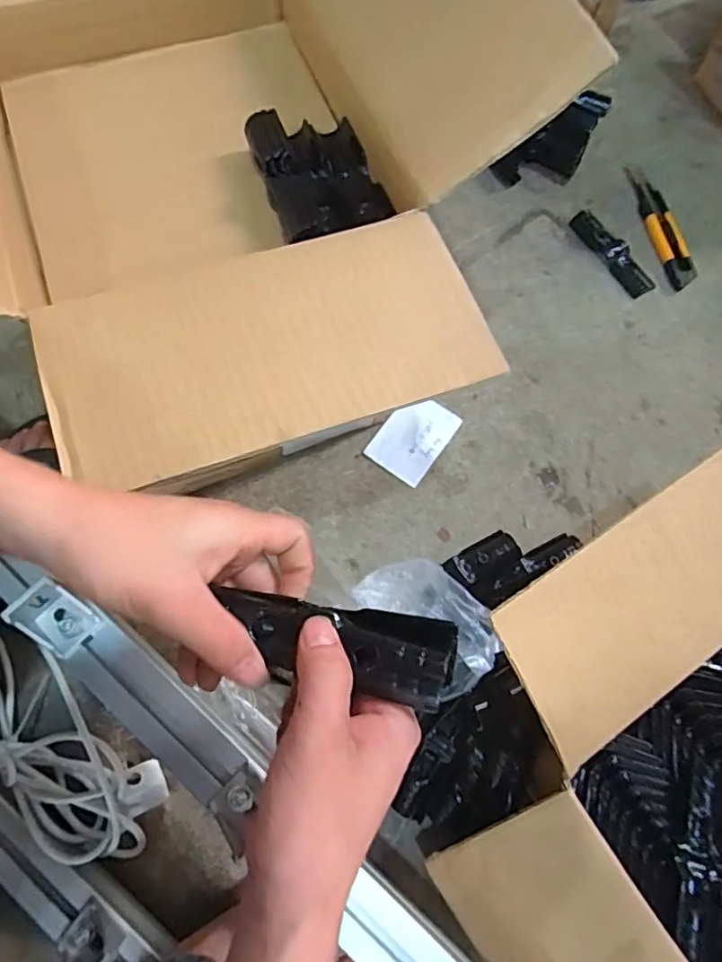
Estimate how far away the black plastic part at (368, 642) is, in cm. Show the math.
Edges: (212, 593), (457, 632)
True size across the view ≈ 12.2 cm
Size in pixels = √((457 − 212)² + (632 − 593)²) = 248 px
Focal length ≈ 580 px
Distance = focal length × true size ÷ size in pixels = 580 × 12.2 ÷ 248 = 28.5 cm
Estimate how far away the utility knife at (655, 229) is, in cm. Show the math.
Edges: (629, 167), (686, 287)
True size across the view ≈ 16.7 cm
Size in pixels = √((686 − 629)² + (287 − 167)²) = 133 px
Distance = focal length × true size ÷ size in pixels = 580 × 16.7 ÷ 133 = 72.8 cm
